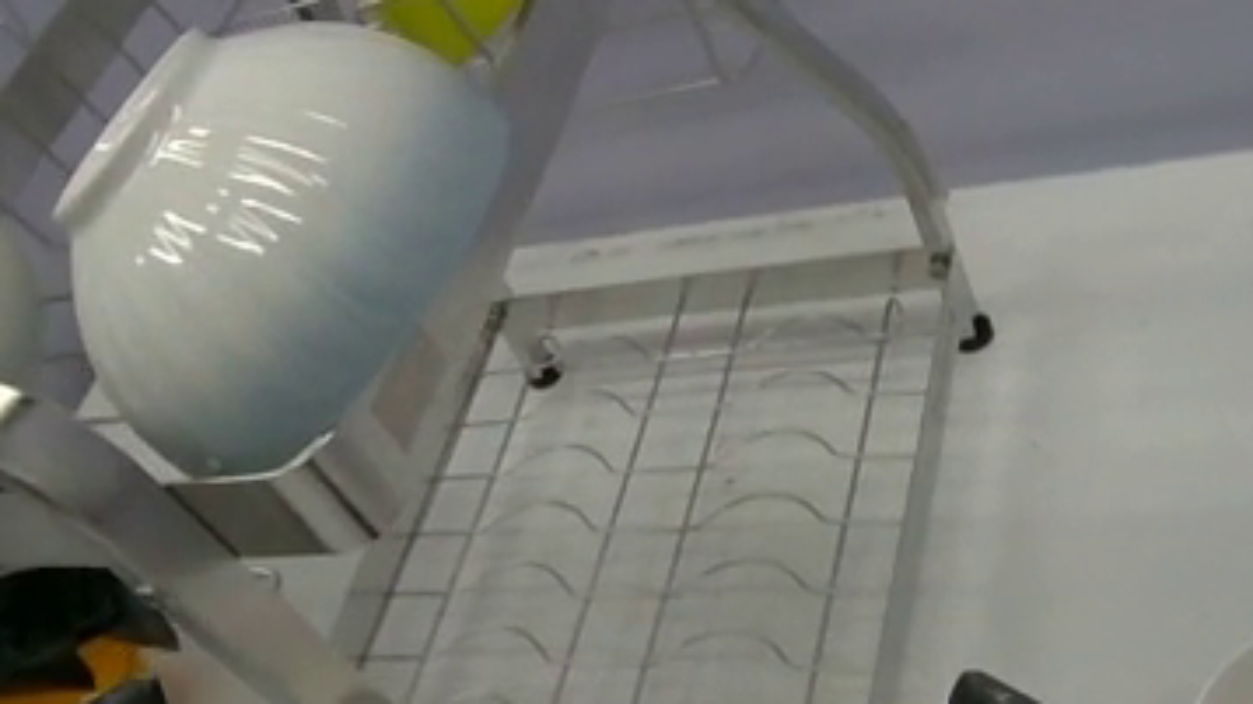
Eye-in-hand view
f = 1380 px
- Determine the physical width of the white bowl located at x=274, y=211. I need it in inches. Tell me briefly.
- About 3.1 in, judging by the image.
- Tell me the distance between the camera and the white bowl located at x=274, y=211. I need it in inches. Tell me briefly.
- Depth: 10.9 in.
